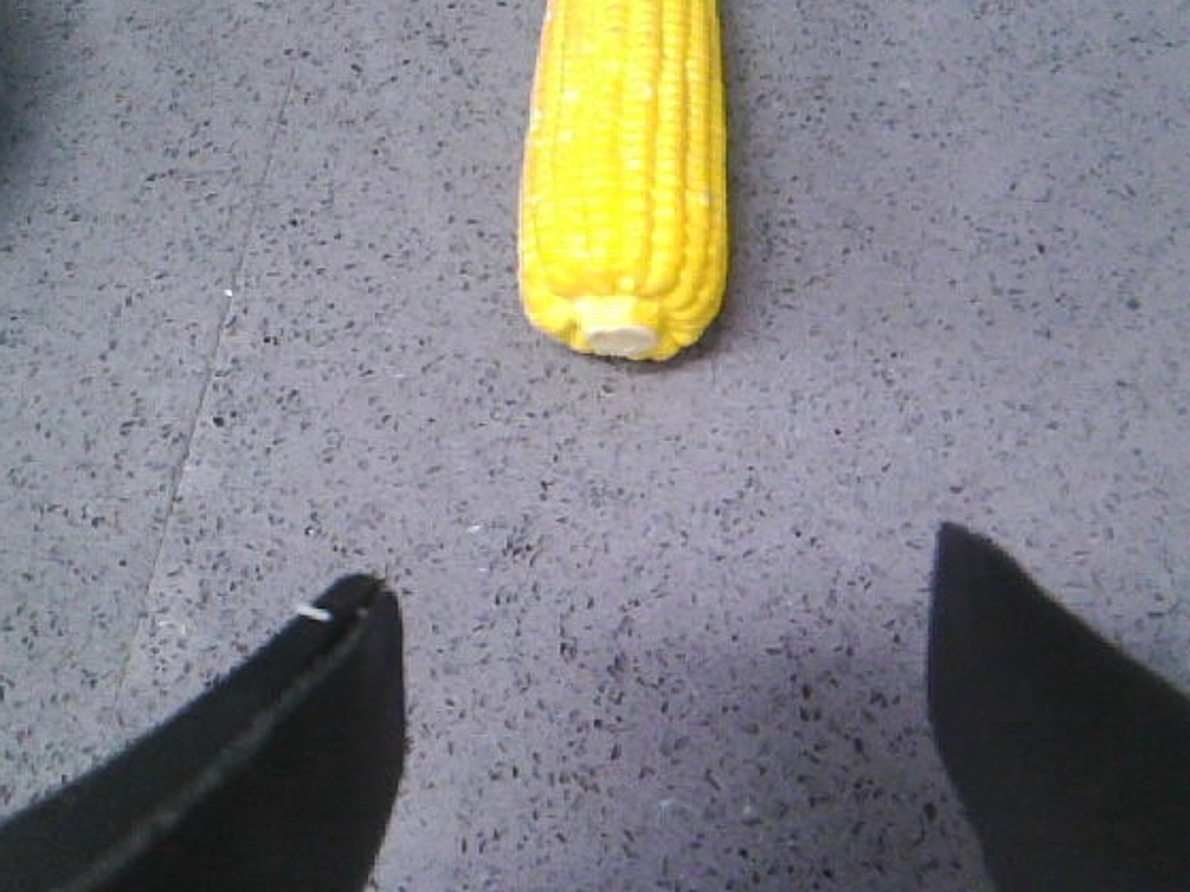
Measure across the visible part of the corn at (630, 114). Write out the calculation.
Real size ~ 4.8 cm
Edges: (531, 114), (722, 114)
Size in pixels = 722 - 531 = 191 px
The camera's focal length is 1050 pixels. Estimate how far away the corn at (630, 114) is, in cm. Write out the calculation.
Distance from the camera = focal length * real size / size in pixels = 1050 * 4.8 / 191 = 26.4 cm
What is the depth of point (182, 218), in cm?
29.4
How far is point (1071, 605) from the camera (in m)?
0.239
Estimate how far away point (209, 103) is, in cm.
31.4
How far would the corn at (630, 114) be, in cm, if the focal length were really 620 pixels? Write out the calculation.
Distance from the camera = focal length * real size / size in pixels = 620 * 4.8 / 191 = 15.6 cm
